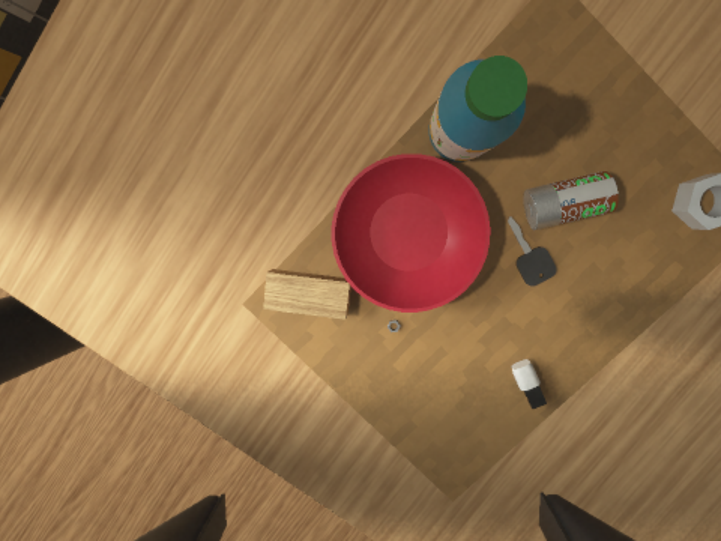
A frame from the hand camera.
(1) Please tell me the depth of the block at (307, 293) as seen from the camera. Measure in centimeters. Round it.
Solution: around 38 centimeters
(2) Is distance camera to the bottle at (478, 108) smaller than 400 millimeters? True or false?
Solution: true
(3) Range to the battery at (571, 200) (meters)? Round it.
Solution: around 0.34 meters
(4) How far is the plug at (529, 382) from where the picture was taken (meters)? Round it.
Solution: around 0.38 meters
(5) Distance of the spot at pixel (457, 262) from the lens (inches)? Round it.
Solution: around 15 inches
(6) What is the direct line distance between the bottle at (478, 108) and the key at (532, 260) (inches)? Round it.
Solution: around 7 inches
